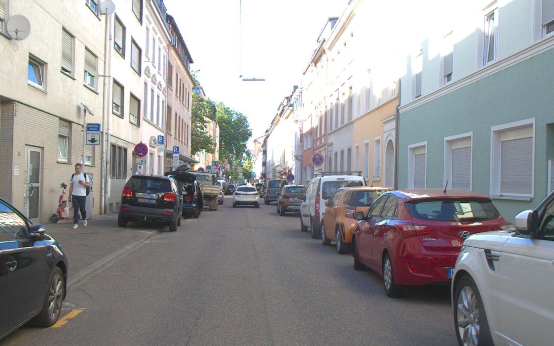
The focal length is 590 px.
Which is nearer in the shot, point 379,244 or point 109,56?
point 379,244

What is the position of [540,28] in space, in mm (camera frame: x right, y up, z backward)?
(5617, 2939, -12759)

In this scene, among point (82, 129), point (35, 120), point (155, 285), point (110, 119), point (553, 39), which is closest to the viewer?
point (155, 285)

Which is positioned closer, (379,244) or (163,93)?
(379,244)

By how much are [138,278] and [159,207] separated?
29.4 feet

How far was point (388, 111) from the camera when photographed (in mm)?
25039

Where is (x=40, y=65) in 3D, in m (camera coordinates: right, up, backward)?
(-7.03, 3.05, -17.23)

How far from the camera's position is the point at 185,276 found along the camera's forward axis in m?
9.44

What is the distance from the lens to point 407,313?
7.21 metres

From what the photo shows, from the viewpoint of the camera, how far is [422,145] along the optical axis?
2034 cm

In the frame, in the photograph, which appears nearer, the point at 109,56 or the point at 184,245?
the point at 184,245

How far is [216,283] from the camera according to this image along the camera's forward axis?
29.4 feet

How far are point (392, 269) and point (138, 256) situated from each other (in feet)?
19.1

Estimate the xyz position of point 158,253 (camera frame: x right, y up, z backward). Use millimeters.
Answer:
(-2564, -1668, -12619)

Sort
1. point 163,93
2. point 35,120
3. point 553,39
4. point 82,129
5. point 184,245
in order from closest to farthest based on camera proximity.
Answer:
point 553,39
point 184,245
point 35,120
point 82,129
point 163,93

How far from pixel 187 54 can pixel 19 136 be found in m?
44.0

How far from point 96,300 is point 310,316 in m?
2.87

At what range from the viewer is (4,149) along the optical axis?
48.5 ft

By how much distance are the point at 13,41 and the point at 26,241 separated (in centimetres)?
1090

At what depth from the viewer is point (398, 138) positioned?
918 inches

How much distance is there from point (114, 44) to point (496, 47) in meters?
16.6

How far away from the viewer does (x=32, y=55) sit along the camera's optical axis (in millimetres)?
16090

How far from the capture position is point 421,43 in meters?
20.8
